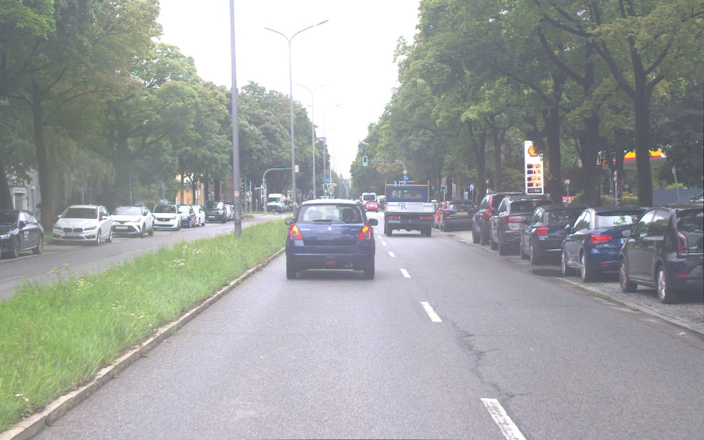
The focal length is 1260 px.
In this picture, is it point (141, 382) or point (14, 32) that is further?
point (14, 32)

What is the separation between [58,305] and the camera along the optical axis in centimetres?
1353

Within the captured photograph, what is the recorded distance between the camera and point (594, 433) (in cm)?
831

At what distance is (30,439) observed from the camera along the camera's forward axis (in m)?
7.67

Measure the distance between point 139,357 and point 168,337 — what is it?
165 centimetres

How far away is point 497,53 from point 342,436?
3068 centimetres

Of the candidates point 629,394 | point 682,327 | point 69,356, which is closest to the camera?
point 69,356

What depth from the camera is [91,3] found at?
39.3 metres

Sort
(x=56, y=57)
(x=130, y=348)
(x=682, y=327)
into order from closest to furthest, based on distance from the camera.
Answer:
1. (x=130, y=348)
2. (x=682, y=327)
3. (x=56, y=57)

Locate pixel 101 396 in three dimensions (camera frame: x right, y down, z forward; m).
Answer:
(-1.91, 1.38, 9.69)

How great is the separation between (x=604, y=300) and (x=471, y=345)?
6805 millimetres

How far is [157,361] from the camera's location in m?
11.8

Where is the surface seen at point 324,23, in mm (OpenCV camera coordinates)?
(-1253, -9613, 63180)

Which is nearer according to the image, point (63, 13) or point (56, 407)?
point (56, 407)

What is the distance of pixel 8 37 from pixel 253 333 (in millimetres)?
28231

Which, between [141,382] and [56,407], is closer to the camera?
[56,407]

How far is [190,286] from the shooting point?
16260 millimetres

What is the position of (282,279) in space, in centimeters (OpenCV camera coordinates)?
(-125, 119, 2359)

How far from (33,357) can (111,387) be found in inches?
47.1

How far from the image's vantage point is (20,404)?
8.02m

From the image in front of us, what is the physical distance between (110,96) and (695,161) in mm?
38044

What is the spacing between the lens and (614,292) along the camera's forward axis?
68.6ft

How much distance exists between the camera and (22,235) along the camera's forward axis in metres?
37.5
